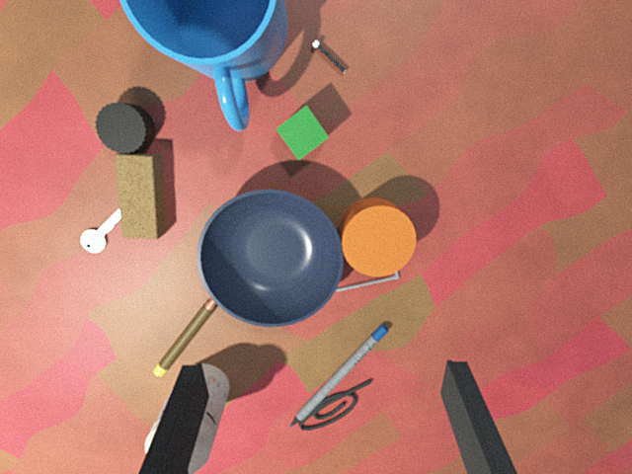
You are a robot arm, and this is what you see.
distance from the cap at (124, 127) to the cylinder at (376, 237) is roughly 0.21 m
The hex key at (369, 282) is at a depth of 0.35 m.
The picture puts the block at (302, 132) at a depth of 0.28 m.
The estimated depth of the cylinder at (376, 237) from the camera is 0.30 m.
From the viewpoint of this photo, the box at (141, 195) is 0.30 m away.
